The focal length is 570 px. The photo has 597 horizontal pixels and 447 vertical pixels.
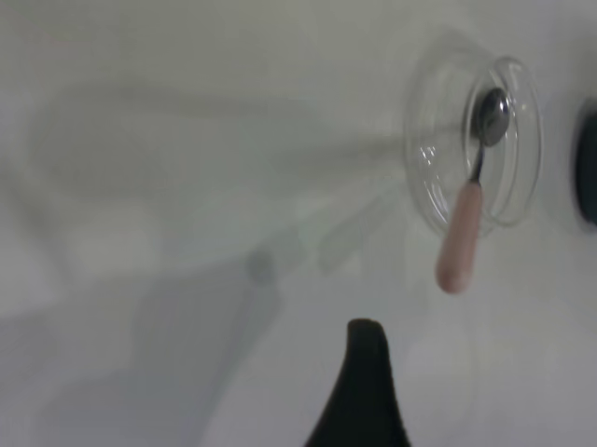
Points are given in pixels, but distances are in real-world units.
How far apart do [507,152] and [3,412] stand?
268 mm

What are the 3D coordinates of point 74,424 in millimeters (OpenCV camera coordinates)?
(-60, 51, 151)

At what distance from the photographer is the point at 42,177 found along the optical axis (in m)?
0.144

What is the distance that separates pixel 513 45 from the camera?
312mm

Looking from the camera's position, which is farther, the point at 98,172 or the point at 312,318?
the point at 312,318

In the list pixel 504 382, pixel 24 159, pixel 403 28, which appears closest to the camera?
pixel 24 159

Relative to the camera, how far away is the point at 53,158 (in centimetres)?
14.5

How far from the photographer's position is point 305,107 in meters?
0.206

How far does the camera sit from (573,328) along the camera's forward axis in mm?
394

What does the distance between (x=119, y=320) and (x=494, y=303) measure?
219 mm

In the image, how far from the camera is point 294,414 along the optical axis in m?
0.209

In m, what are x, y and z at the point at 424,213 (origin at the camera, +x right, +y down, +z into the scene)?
(0.055, -0.008, 0.262)

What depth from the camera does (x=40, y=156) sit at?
0.469ft

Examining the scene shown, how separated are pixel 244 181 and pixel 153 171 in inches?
1.32

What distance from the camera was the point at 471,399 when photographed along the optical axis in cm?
30.1

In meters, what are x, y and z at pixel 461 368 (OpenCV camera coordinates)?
(0.079, 0.070, 0.292)

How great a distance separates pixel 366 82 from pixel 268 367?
0.117 metres

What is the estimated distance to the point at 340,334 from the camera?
225mm

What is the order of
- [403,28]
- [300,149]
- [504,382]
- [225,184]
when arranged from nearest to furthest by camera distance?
[225,184]
[300,149]
[403,28]
[504,382]

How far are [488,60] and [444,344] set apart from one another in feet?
0.478

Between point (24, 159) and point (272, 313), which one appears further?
point (272, 313)

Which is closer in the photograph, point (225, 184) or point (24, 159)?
point (24, 159)
